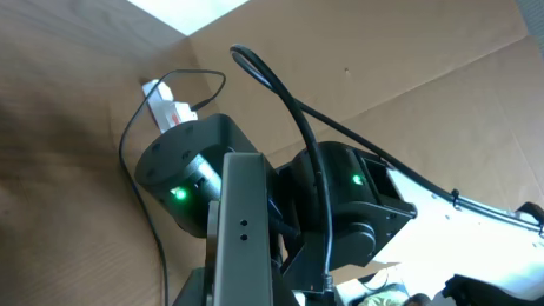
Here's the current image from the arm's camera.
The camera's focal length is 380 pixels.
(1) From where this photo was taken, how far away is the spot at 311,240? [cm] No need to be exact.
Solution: 24 centimetres from the camera.
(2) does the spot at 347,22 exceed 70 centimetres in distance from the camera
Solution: Yes.
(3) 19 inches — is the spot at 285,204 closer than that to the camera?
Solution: Yes.
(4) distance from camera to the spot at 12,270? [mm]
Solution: About 297 millimetres.
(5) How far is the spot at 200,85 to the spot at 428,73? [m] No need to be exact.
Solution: Somewhere around 0.59 metres.
